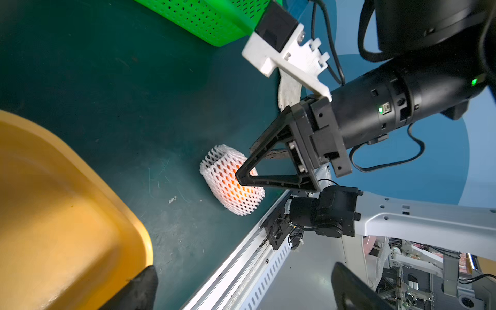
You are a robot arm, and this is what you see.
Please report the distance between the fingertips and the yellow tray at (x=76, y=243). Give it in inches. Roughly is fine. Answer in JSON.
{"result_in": 7}

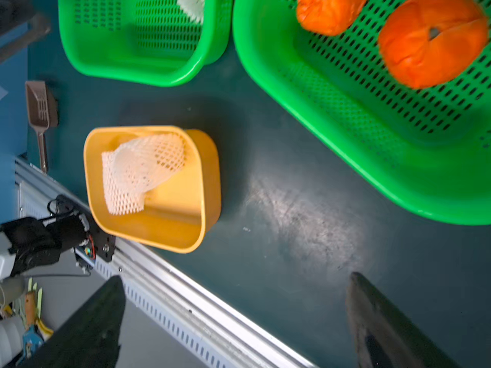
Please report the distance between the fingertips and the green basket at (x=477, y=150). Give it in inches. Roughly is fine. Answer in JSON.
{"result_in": 10}

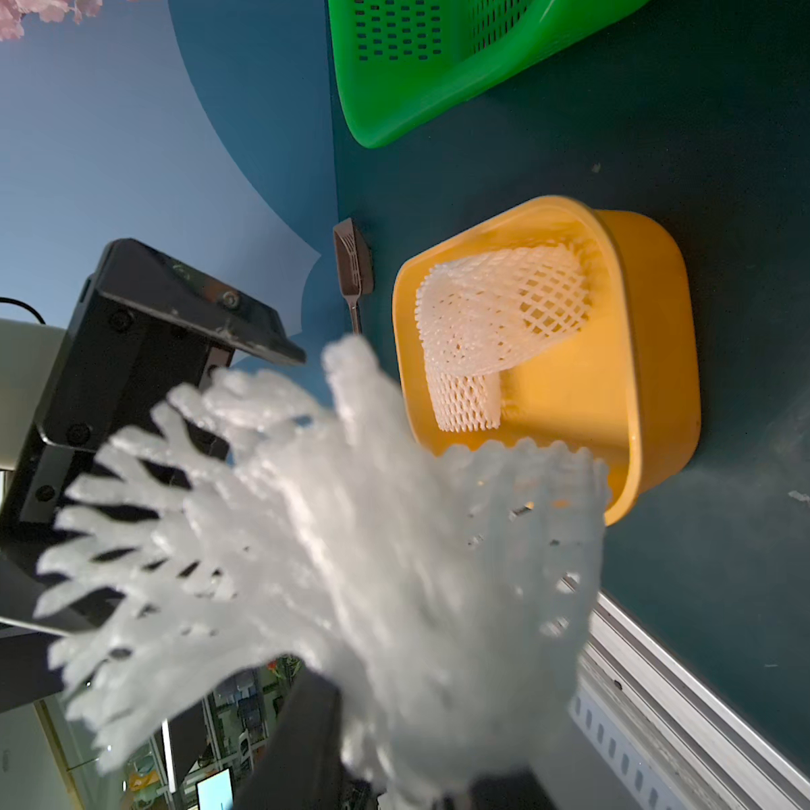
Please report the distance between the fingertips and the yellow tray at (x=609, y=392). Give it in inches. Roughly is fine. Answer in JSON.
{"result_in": 10}

